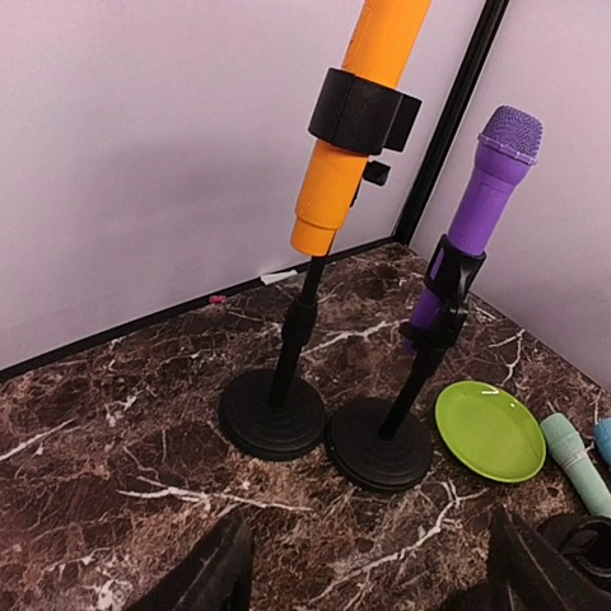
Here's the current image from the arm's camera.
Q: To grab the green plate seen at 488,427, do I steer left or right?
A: Right
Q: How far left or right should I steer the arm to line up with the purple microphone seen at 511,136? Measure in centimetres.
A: Right 11 centimetres
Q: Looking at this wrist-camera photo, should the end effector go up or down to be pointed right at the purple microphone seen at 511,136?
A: Up
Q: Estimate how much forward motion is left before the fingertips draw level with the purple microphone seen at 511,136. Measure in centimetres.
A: 25 centimetres
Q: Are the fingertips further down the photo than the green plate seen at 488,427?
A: Yes
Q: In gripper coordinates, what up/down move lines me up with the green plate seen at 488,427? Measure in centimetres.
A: Down 25 centimetres
